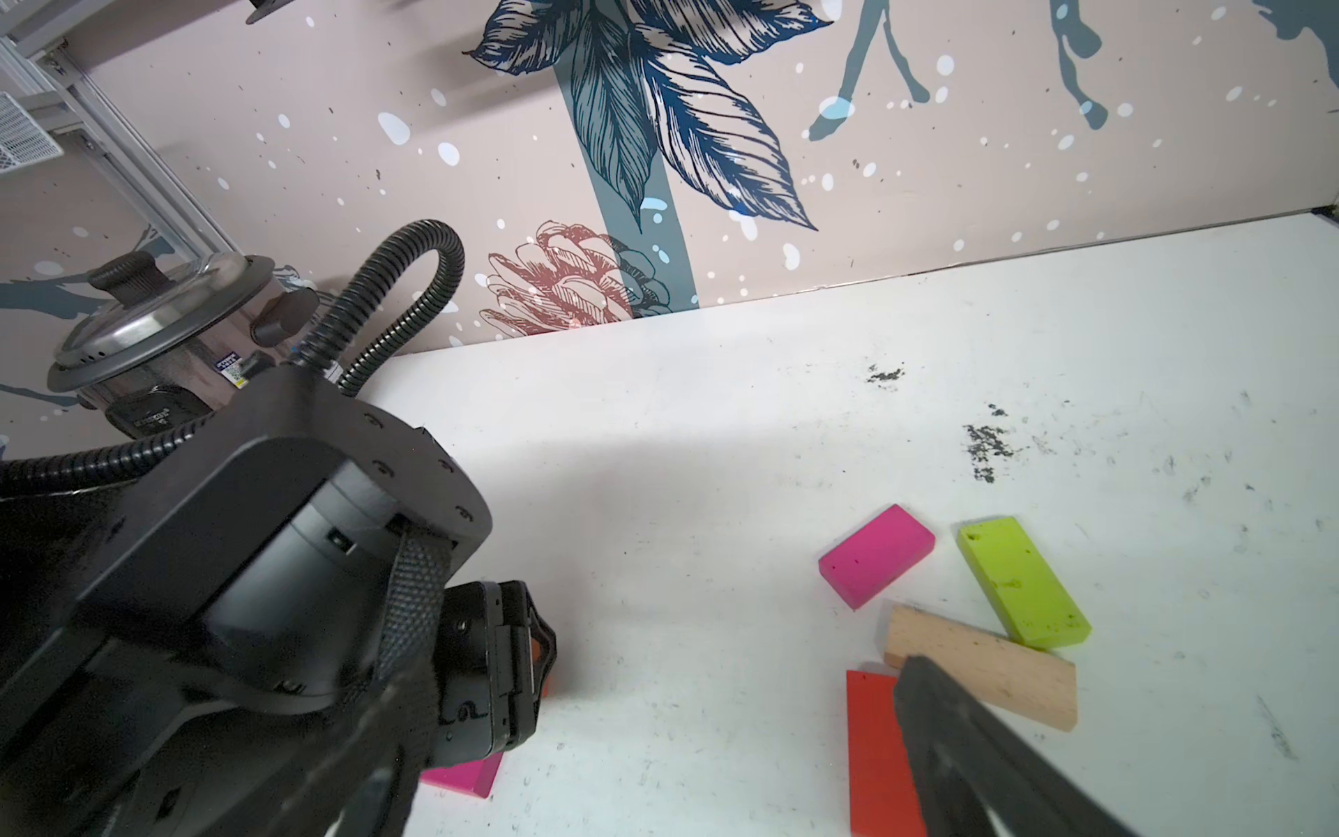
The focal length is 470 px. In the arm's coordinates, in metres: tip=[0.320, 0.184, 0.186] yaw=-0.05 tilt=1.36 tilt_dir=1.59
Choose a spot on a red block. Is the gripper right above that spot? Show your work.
Red block: at (882, 752)
Where the gripper would land: below the image
Error right in the image ≈ 0.050 m
Error up in the image ≈ 0.032 m
Image right, in the arm's axes = (cos(yaw), sin(yaw)) = (cos(-0.05), sin(-0.05)) = (0.999, -0.050)
Image up, in the arm's axes = (-sin(yaw), cos(yaw)) = (0.050, 0.999)
Move = error right · image right + error up · image up = 0.050 · (0.999, -0.050) + 0.032 · (0.050, 0.999) = (0.052, 0.029) m
New position = tip + move = (0.320, 0.184) + (0.052, 0.029) = (0.372, 0.213) m
Length of the move = √(0.052² + 0.029²) = 0.060 m
Lined up (within 0.02 m)? 0.060 ≥ 0.02, so no
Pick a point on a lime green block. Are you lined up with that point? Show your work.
Lime green block: at (1020, 581)
Where the gripper would land: below the image
Error right in the image ≈ 0.138 m
Error up in the image ≈ 0.094 m
Image right, in the arm's axes = (cos(yaw), sin(yaw)) = (cos(-0.05), sin(-0.05)) = (0.999, -0.050)
Image up, in the arm's axes = (-sin(yaw), cos(yaw)) = (0.050, 0.999)
Move = error right · image right + error up · image up = 0.138 · (0.999, -0.050) + 0.094 · (0.050, 0.999) = (0.143, 0.087) m
New position = tip + move = (0.320, 0.184) + (0.143, 0.087) = (0.463, 0.271) m
Length of the move = √(0.143² + 0.087²) = 0.167 m
Lined up (within 0.02 m)? 0.167 ≥ 0.02, so no
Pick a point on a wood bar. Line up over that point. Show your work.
Wood bar: at (994, 670)
Where the gripper would land: below the image
Error right in the image ≈ 0.108 m
Error up in the image ≈ 0.056 m
Image right, in the arm's axes = (cos(yaw), sin(yaw)) = (cos(-0.05), sin(-0.05)) = (0.999, -0.050)
Image up, in the arm's axes = (-sin(yaw), cos(yaw)) = (0.050, 0.999)
Move = error right · image right + error up · image up = 0.108 · (0.999, -0.050) + 0.056 · (0.050, 0.999) = (0.111, 0.051) m
New position = tip + move = (0.320, 0.184) + (0.111, 0.051) = (0.431, 0.235) m
Length of the move = √(0.111² + 0.051²) = 0.122 m
Lined up before the move (within 0.02 m)? 0.122 ≥ 0.02, so no
